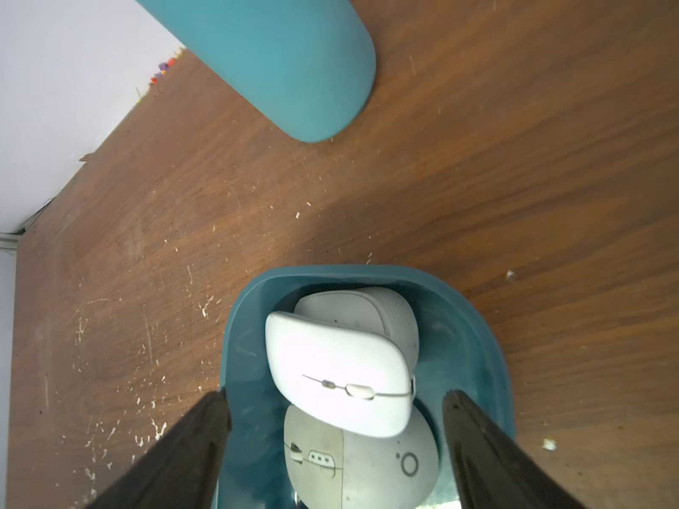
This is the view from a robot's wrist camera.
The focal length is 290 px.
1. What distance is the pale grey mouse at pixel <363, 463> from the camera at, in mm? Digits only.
166
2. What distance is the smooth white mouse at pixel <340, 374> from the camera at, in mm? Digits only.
156
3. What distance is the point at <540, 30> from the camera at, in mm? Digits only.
178
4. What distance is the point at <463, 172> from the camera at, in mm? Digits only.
191
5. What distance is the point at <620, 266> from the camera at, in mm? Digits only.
152
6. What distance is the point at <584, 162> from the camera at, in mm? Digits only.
162
